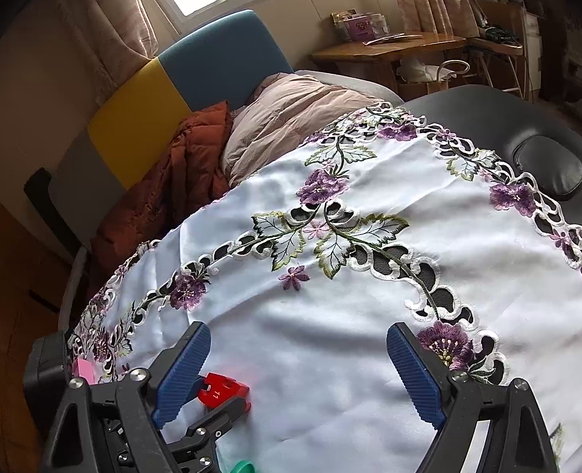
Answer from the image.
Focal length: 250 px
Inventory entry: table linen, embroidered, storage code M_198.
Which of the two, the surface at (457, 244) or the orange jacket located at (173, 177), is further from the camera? The orange jacket located at (173, 177).
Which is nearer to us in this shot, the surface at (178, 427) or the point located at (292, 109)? The surface at (178, 427).
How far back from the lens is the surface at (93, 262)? 0.713 metres.
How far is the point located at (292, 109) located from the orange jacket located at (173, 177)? 0.327 metres.
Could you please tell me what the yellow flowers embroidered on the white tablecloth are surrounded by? The embroidered flowers are actually purple rather than yellow, and they are surrounded by green leaves and cutwork edging.
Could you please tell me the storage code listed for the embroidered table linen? The storage code listed is M_198.
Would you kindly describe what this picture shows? A black gripper with blue pads is held over a table covered with an embroidered white cloth, next to a small red object, with seating, draped garments and a wooden table in the background.
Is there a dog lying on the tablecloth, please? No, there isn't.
